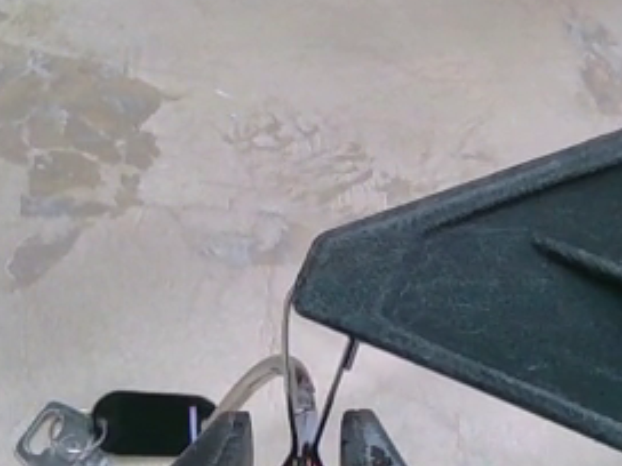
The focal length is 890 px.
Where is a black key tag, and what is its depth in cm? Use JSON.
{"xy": [147, 423], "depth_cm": 30.3}
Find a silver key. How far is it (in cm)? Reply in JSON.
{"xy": [72, 455], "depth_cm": 28.6}
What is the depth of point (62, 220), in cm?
32.8
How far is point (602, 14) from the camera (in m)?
0.630
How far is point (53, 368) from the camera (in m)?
0.299
